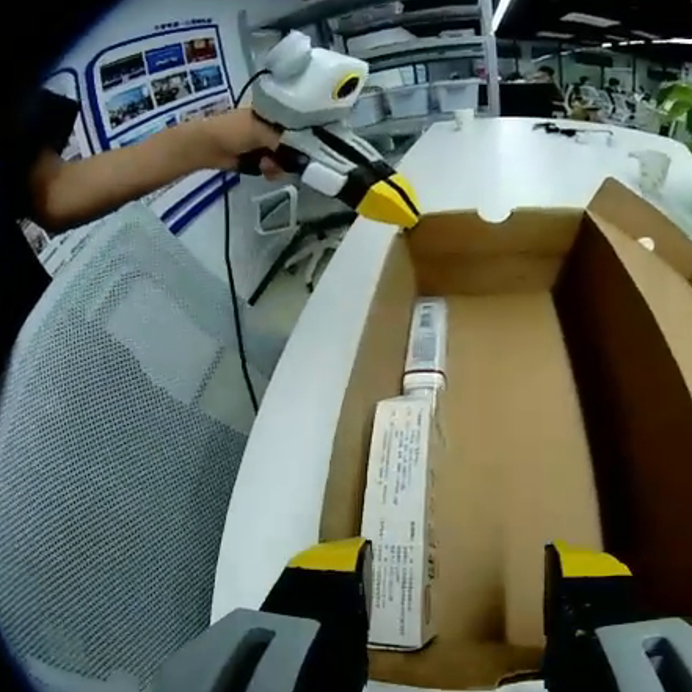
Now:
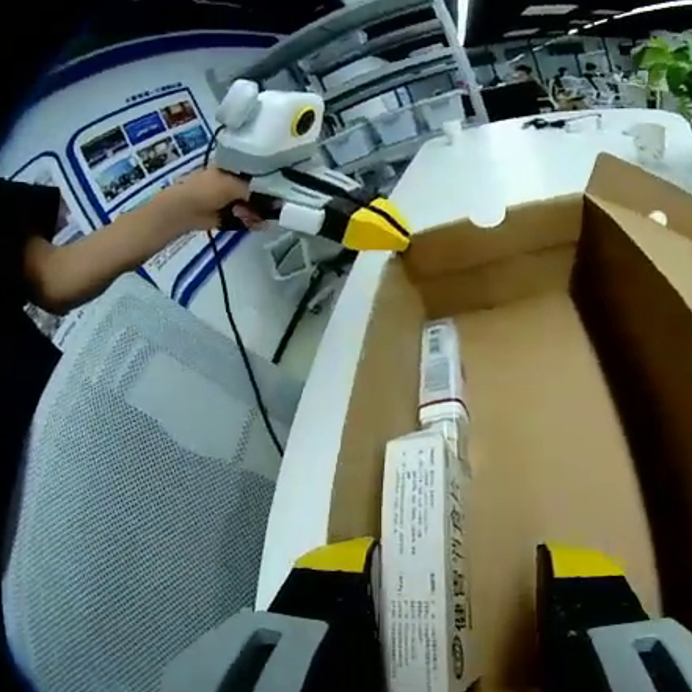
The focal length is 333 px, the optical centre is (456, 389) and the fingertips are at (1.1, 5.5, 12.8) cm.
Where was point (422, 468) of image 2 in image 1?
[409, 428]
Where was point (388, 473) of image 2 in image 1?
[377, 430]
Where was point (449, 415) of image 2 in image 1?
[431, 384]
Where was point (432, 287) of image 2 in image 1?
[427, 267]
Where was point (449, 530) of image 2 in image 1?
[428, 486]
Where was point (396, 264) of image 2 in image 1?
[401, 239]
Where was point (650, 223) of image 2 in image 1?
[638, 247]
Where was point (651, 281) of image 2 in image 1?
[630, 300]
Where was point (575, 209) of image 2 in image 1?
[573, 222]
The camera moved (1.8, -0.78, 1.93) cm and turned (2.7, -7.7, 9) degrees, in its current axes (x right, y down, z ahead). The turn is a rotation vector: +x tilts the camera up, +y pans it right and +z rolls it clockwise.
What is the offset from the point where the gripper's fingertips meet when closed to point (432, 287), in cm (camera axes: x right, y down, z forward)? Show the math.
Same point in image 1: (427, 267)
Lens distortion: small
With the camera's turn undone = (427, 267) rotated by (-2.7, 7.7, -9) degrees = (455, 288)
Shift in x = 455 - 432 = 23 px
Pixels from centre = 455 - 456 = -1 px
Depth = (focal length · move right - pixels from centre · move ahead) / shift = (333 · 1.8 - (-1) · 1.93) / 23 = (599.4 - (-1.93)) / 23 = 601.33 / 23 = 26.1 cm
Right of the camera ≈ -2.0 cm
Down from the camera ≈ -8.2 cm
From the fingertips = (right, down, depth) - fingertips = (-2.0, -8.2, 26.1) - (1.1, 5.5, 12.8) = (-3.1, -13.7, 13.3) cm
Would the fingertips close on that exact spot? no
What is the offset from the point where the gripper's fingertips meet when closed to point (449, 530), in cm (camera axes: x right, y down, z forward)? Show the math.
Same point in image 1: (428, 486)
Lens distortion: small
With the camera's turn undone = (428, 486) rotated by (-2.7, 7.7, -9) degrees = (490, 503)
Shift in x = 490 - 449 = 41 px
Pixels from centre = 490 - 456 = 34 px
Depth = (focal length · move right - pixels from centre · move ahead) / shift = (333 · 1.8 - 34 · 1.93) / 41 = (599.4 - 65.62) / 41 = 533.78 / 41 = 13.0 cm
Right of the camera ≈ -0.3 cm
Down from the camera ≈ 5.9 cm
From the fingertips = (right, down, depth) - fingertips = (-0.3, 5.9, 13.0) - (1.1, 5.5, 12.8) = (-1.4, 0.4, 0.2) cm
Would the fingertips close on that exact spot? yes
